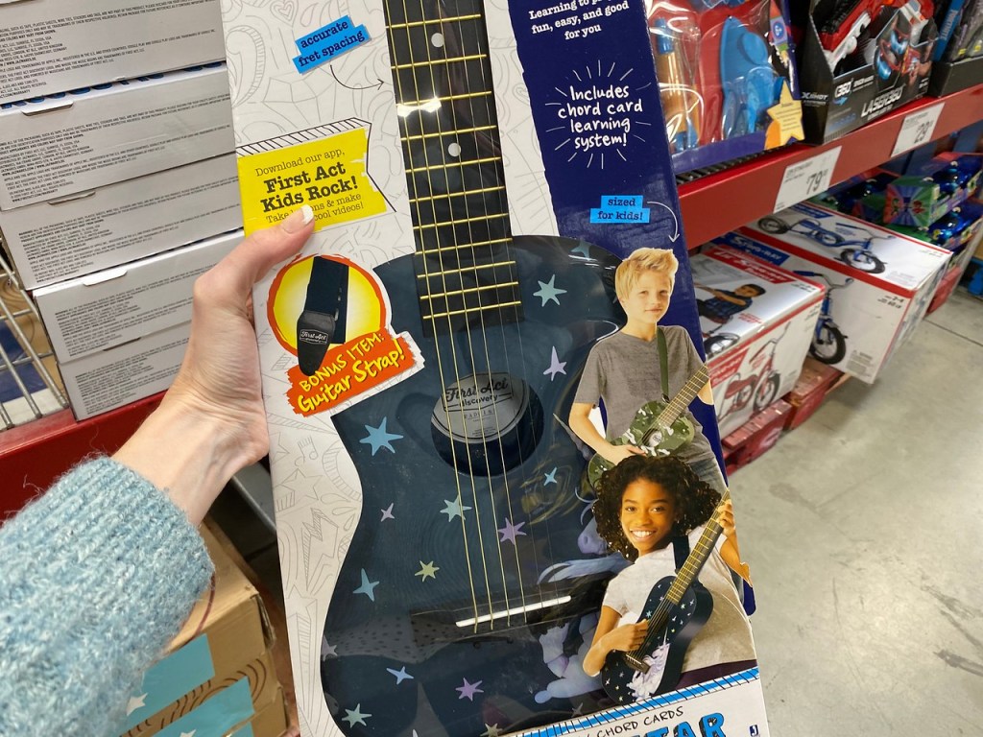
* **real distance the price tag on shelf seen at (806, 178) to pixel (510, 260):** 74.6 cm
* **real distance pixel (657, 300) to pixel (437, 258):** 24.1 cm
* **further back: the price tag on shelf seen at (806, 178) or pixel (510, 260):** The price tag on shelf seen at (806, 178)
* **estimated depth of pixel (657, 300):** 94.7 cm
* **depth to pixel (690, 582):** 97.3 cm
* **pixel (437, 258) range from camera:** 88.9 cm
